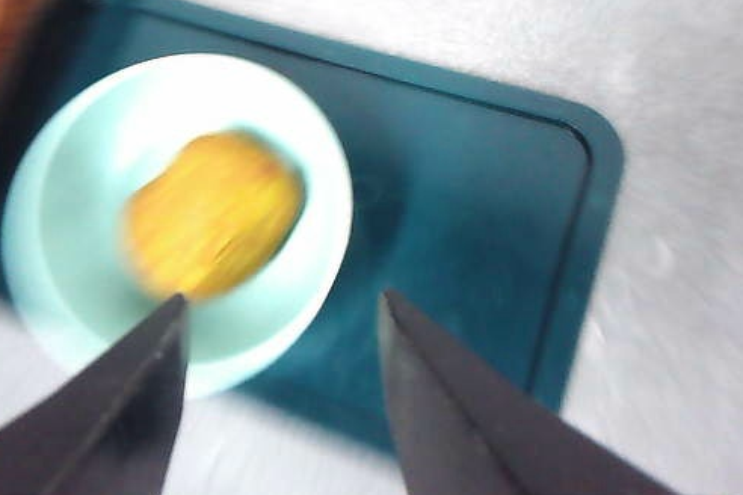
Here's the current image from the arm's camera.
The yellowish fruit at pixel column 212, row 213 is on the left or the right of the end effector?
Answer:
Left!
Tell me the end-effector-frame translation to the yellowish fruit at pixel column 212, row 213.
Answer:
26 millimetres left / 39 millimetres down / 121 millimetres forward
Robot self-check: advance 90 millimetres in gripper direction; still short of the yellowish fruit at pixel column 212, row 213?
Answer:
yes
